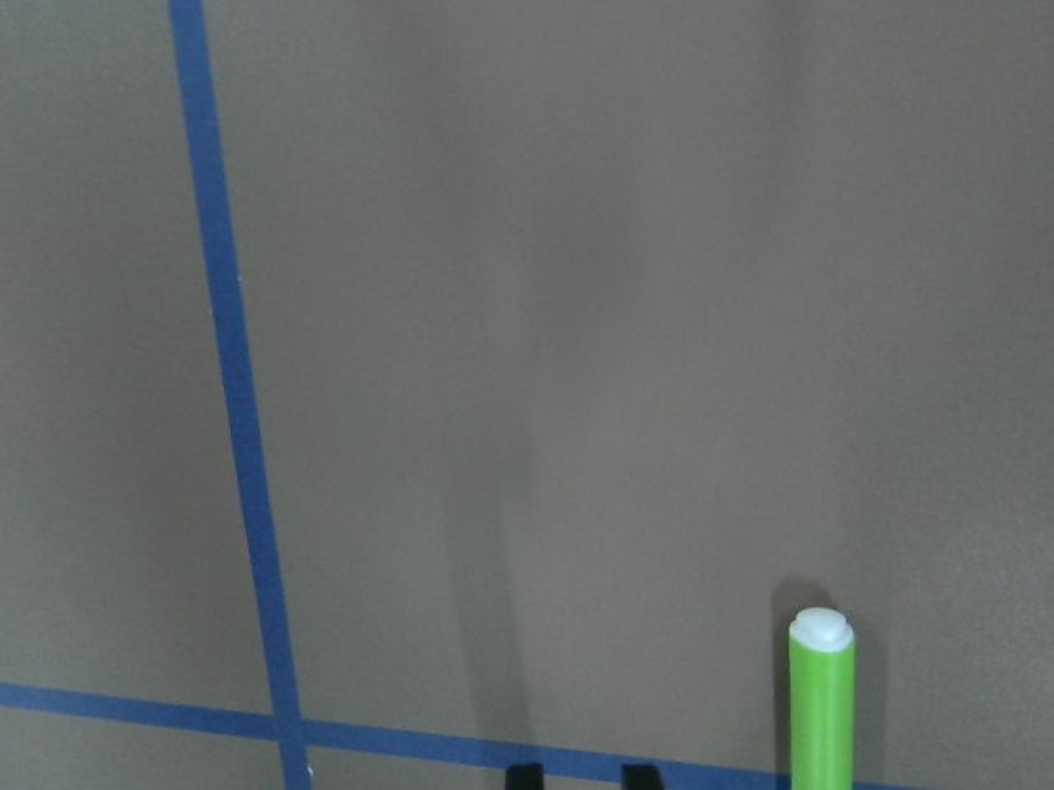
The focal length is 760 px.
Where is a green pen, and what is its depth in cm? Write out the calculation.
Location: (819, 708)
Edge pixels: (789, 698), (853, 698)
Apparent span = 853 - 789 = 64 px
Real span ≈ 1.7 cm
Distance = focal length * real span / apparent span = 760 * 1.7 / 64 = 20.2 cm
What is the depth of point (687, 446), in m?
0.20
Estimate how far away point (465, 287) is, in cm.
20.5
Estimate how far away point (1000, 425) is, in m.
0.18
